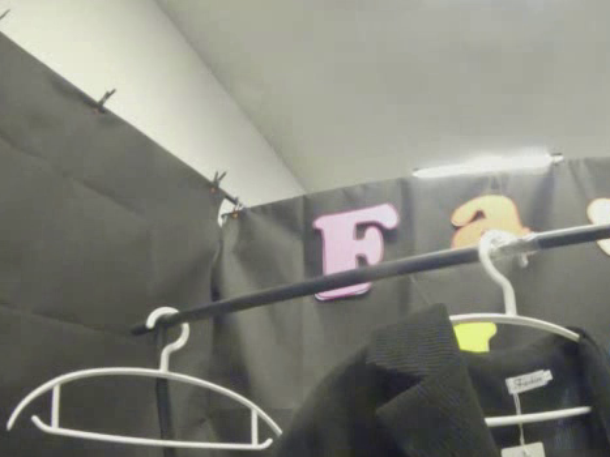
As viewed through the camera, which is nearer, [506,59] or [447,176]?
[447,176]

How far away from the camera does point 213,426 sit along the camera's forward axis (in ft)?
3.380

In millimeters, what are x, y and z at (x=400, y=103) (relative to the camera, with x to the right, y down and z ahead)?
(593, -1007, 2768)

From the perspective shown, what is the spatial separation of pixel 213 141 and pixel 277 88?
69.7 cm

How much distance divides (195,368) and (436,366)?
1.108 metres

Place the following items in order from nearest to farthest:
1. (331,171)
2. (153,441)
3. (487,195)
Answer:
1. (153,441)
2. (487,195)
3. (331,171)

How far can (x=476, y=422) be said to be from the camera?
21.2cm

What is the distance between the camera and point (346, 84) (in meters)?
2.721

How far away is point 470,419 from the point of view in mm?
213

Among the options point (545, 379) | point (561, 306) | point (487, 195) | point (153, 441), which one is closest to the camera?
point (545, 379)

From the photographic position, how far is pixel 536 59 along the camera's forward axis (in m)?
2.105

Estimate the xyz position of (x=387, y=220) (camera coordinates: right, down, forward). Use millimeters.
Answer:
(275, -34, 1398)

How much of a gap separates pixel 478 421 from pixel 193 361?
1138 mm

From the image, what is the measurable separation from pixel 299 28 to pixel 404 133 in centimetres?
121.4

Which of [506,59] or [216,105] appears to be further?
[216,105]

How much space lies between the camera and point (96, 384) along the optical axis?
2.867 ft

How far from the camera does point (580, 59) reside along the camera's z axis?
1961 millimetres

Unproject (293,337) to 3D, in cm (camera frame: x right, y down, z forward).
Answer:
(-4.3, 36.7, 122.7)

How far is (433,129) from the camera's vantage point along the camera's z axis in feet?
9.525

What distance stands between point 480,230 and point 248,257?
0.814m

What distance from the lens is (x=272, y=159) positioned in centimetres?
327.8

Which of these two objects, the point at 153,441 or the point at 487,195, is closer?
the point at 153,441

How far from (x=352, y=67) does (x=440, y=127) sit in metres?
0.830
